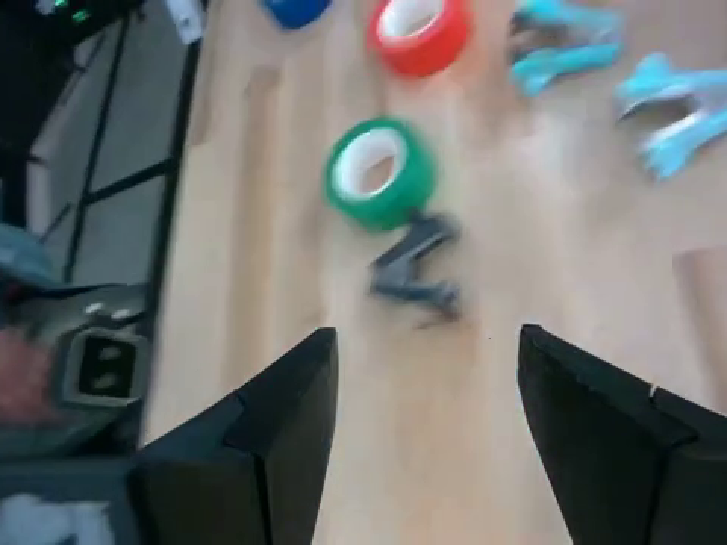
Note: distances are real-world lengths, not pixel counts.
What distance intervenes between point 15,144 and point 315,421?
327.0 centimetres

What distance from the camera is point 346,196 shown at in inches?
10.98

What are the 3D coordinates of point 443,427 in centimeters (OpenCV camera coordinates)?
(3.7, 7.2, 22.8)

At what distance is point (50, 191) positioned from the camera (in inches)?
97.84

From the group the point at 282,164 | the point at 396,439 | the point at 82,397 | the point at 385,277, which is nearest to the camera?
the point at 396,439

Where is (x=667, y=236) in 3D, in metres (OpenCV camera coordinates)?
(0.130, -0.015, 0.203)

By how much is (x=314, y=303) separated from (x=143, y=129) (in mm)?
2217

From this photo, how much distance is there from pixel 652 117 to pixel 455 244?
11.0 centimetres

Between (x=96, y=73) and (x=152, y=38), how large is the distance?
0.448 m

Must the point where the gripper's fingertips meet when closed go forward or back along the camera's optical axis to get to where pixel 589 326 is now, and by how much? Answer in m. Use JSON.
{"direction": "forward", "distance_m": 0.100}

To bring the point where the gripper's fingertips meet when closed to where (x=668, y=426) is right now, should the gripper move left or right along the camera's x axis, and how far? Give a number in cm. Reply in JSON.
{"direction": "right", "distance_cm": 2.3}

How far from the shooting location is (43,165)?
2.625 metres

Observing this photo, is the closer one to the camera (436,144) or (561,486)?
(561,486)

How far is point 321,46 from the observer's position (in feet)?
1.212

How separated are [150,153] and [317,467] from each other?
89.03 inches

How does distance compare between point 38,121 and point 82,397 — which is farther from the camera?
point 38,121

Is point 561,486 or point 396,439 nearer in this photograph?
point 561,486

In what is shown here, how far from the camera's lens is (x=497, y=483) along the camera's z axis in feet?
0.679

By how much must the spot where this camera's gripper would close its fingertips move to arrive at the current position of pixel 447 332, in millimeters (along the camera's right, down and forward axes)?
(25, 11, 134)

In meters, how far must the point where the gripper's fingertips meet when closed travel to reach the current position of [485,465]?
0.128

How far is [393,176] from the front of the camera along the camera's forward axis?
0.264 meters

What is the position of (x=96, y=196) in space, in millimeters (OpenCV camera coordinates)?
(-1175, -338, 2235)

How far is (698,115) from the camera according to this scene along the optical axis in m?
0.200

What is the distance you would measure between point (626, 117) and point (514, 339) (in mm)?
119

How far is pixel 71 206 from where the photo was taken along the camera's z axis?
2.307m

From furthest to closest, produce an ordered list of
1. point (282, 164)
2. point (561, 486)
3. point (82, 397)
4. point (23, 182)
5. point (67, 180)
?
point (23, 182), point (67, 180), point (282, 164), point (82, 397), point (561, 486)

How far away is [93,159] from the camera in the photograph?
235.4cm
